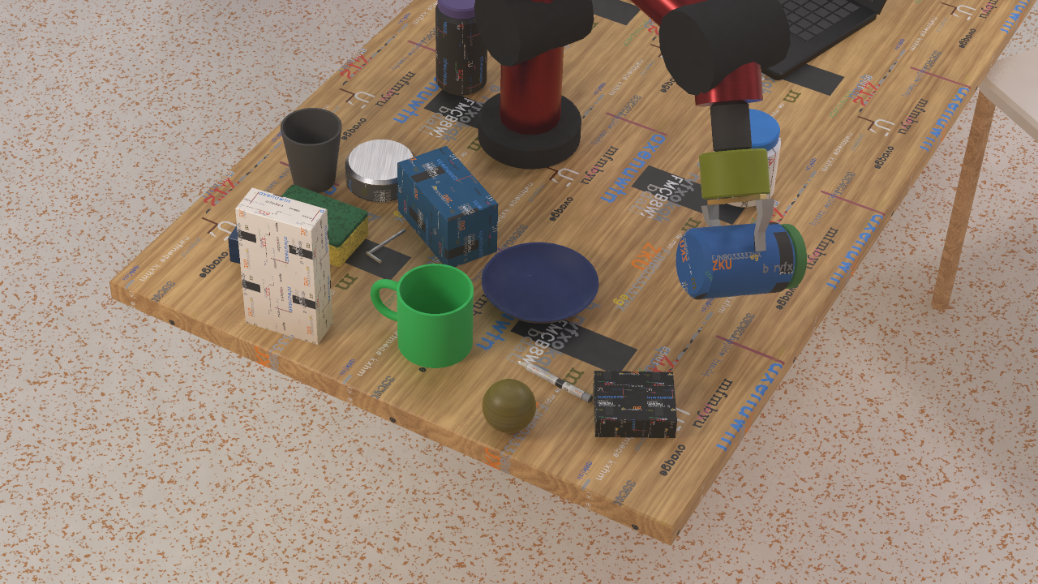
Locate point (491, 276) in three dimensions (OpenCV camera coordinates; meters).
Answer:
(-0.032, -0.017, 2.271)

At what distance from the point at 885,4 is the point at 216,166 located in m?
1.260

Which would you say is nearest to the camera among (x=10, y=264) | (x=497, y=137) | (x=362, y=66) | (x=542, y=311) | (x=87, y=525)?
(x=542, y=311)

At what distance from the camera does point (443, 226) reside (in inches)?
89.28

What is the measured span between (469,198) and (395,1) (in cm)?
161.0

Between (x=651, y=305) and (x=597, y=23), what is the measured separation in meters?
0.545

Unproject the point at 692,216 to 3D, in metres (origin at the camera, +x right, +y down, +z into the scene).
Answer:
(0.206, -0.089, 2.383)

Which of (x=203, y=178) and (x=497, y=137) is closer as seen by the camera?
(x=497, y=137)

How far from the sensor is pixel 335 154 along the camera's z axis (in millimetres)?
2369

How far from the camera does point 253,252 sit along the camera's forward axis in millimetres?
2151

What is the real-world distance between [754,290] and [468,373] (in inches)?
12.65

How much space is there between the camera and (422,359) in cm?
218.1

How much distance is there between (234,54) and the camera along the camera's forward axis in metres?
3.682

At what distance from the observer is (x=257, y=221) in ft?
6.947

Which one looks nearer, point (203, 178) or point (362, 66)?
point (362, 66)

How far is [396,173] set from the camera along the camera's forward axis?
2374 mm

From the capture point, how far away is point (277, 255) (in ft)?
7.016
